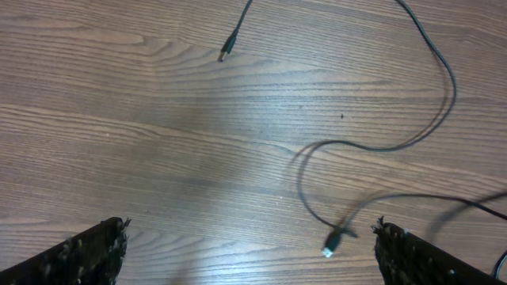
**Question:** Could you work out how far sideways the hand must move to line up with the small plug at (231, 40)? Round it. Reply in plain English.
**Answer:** The left-right offset of the small plug at (231, 40) with respect to the end effector is 0.03 metres to the left.

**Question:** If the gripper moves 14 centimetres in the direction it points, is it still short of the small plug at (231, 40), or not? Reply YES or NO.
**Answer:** YES

